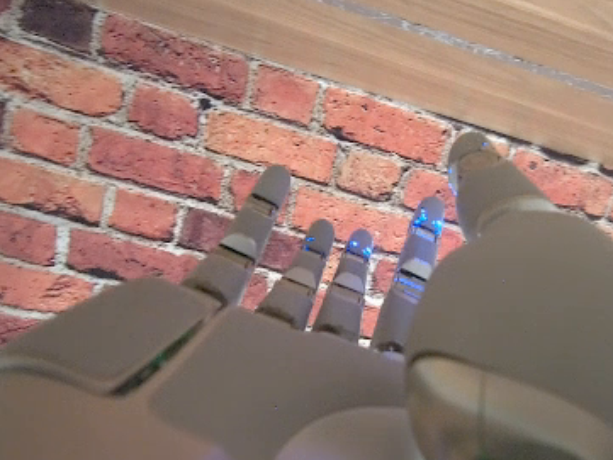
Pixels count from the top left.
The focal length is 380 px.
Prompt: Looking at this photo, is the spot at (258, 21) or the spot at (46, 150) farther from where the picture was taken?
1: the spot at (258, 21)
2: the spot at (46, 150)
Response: 2

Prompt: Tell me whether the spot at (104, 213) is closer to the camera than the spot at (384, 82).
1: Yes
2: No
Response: 2

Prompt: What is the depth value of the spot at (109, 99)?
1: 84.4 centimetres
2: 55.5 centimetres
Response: 2

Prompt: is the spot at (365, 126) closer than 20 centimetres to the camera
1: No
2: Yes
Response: 1

